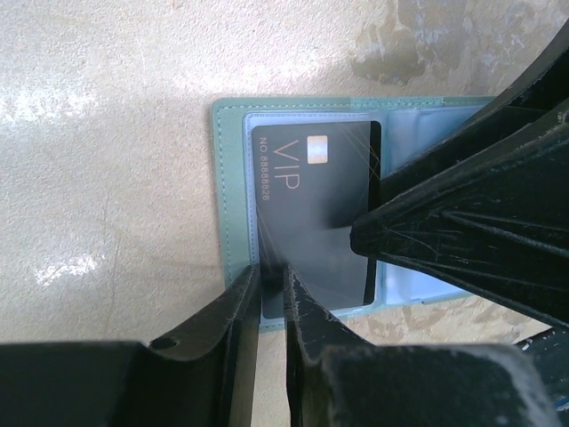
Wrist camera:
In camera coordinates, pixel (342, 297) has a depth of 16.8 cm.
Pixel (200, 106) and pixel (504, 382) differ in depth, and the closer of them is pixel (504, 382).
The distance from the camera to pixel (552, 301) is 10.6 cm.
Judging by eye, pixel (269, 307) is 16.0 cm from the camera.
The vector from pixel (552, 301) to pixel (200, 106) has a length of 13.6 cm.
